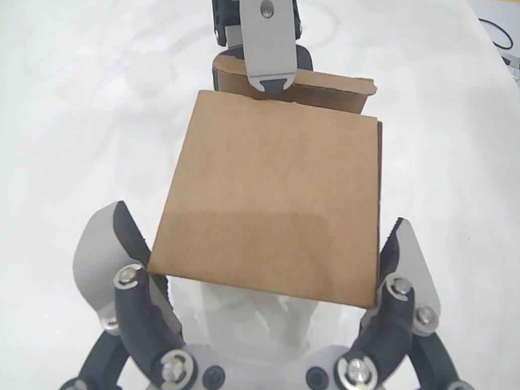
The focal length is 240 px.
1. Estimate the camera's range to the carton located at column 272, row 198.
The distance between the lens and the carton located at column 272, row 198 is 3.7in.
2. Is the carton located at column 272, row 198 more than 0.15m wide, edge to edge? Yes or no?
no
